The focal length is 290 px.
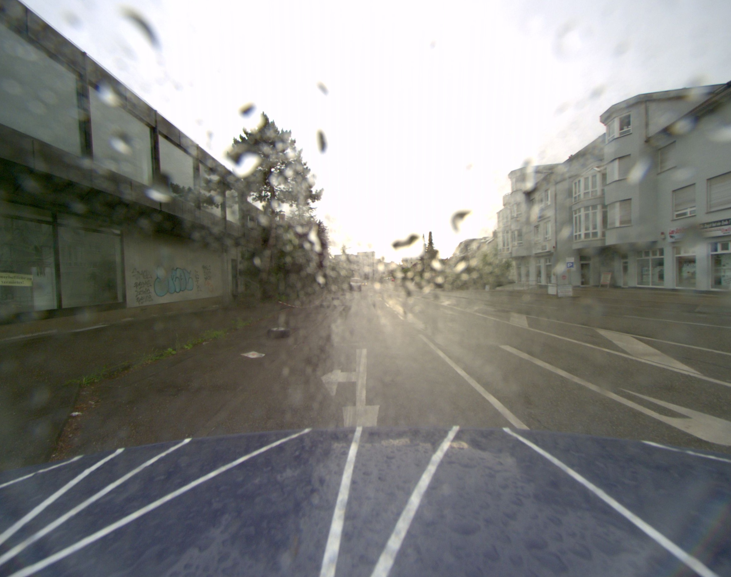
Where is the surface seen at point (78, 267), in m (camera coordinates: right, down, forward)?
(-10.13, -0.75, 9.88)

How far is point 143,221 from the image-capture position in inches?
367

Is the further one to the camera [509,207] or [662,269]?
[509,207]

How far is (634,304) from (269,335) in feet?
53.7

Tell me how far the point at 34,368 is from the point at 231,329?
184 inches

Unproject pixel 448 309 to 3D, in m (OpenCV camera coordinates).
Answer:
(4.26, 1.08, 14.86)

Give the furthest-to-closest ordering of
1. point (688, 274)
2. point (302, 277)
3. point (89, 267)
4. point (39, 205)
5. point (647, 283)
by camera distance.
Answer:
1. point (302, 277)
2. point (647, 283)
3. point (688, 274)
4. point (89, 267)
5. point (39, 205)

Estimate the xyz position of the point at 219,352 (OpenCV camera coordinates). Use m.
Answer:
(-3.58, 1.56, 6.98)

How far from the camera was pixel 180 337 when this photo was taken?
794cm

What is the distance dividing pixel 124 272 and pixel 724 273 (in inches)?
1051

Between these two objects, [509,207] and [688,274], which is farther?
[509,207]

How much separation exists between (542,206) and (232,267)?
89.6ft

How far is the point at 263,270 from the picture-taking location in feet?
75.4

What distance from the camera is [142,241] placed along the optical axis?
35.0ft

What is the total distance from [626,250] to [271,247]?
82.6 ft

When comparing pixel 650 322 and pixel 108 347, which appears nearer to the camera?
pixel 108 347

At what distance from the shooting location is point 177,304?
41.5 ft

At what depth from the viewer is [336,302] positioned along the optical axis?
21673 millimetres

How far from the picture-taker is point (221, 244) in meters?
15.0

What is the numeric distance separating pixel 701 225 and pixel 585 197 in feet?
23.9

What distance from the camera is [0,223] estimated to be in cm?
737

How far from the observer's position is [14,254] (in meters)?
16.3

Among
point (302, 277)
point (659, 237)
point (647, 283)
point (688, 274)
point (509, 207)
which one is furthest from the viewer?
point (509, 207)
